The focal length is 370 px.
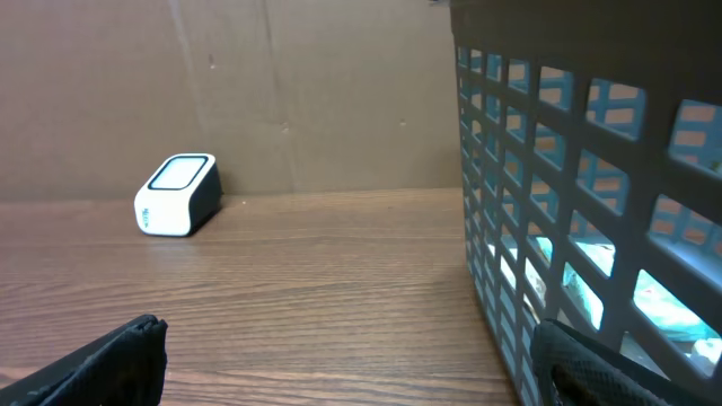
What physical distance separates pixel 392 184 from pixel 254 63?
11.68 inches

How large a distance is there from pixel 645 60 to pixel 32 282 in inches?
24.26

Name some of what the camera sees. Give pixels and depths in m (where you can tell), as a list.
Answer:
- basket wall (564, 169)
- brown cardboard wall (316, 91): 0.583 m

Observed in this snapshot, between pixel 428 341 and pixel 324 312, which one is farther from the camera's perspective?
pixel 324 312

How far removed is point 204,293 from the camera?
41.2 cm

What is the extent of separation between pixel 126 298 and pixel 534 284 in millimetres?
423

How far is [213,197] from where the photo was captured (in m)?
0.59

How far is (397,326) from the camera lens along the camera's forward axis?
34.8 cm

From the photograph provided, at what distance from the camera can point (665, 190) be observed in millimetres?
88

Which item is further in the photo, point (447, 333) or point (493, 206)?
point (447, 333)

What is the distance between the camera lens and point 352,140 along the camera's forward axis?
0.61 m

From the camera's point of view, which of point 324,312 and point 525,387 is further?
point 324,312

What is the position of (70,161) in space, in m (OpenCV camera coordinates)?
(-0.536, -0.074, 0.675)

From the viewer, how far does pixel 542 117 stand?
0.489 ft

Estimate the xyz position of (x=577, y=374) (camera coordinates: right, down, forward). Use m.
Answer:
(0.048, 0.038, 0.079)

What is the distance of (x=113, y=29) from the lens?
56.8 centimetres

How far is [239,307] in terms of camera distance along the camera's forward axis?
1.268ft

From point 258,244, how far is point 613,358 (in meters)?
0.47
